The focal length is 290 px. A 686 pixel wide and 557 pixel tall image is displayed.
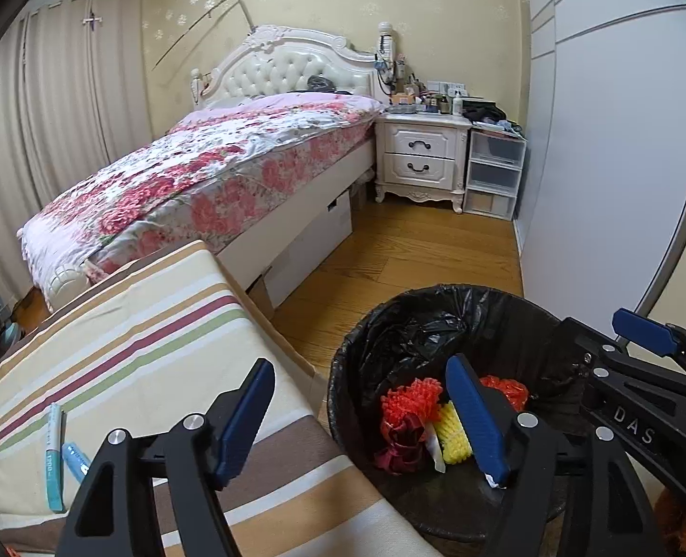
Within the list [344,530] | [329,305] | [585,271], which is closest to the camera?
[344,530]

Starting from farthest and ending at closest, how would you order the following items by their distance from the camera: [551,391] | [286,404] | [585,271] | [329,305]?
[329,305] > [585,271] > [551,391] > [286,404]

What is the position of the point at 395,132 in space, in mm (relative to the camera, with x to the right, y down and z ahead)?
(281, -822, 1473)

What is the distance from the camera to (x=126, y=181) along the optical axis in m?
0.698

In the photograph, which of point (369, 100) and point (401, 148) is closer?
point (369, 100)

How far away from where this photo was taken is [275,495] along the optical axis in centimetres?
11.3

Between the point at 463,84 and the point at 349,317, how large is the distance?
1.651 meters

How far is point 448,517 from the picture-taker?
6.19 inches

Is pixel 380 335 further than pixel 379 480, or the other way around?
pixel 380 335

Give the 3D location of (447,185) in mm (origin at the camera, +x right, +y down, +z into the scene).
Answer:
(590, -537, 1546)

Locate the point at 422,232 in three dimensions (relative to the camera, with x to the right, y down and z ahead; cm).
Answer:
(41.7, -24.3, 148.5)

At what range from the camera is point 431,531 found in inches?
5.17

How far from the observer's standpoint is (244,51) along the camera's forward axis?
1.750 m

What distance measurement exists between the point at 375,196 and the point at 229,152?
118.3 cm

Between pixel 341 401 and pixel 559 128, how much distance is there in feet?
3.611

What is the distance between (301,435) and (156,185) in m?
0.664

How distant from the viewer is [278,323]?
108.7cm

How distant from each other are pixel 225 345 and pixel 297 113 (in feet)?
4.407

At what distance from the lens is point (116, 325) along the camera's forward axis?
215 millimetres

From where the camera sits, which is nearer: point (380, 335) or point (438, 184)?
point (380, 335)

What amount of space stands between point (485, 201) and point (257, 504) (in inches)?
70.24

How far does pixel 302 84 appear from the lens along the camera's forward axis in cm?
177.5

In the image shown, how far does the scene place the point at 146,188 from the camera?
21.63 inches
